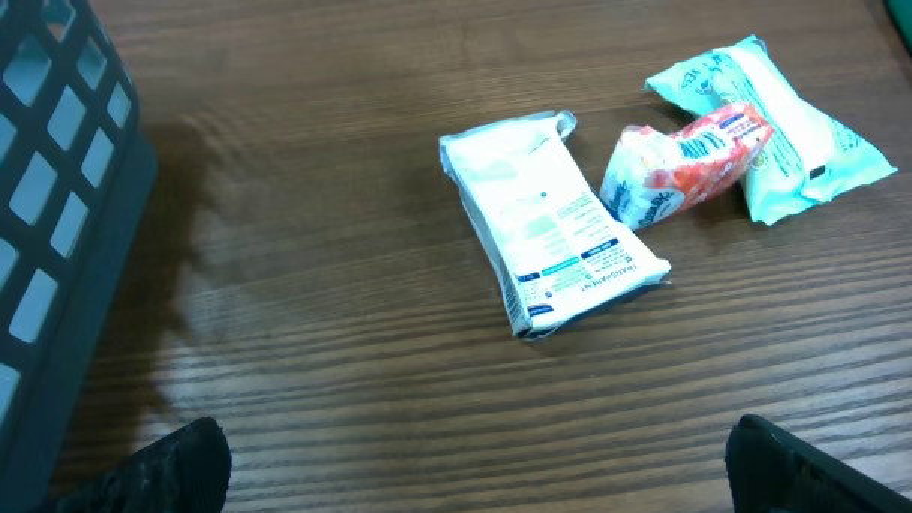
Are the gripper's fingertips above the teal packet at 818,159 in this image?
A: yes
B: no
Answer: B
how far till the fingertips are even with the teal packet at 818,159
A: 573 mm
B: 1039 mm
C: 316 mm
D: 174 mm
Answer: D
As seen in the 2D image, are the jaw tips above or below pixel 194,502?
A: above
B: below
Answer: A
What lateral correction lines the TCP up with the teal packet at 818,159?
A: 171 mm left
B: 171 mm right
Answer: B
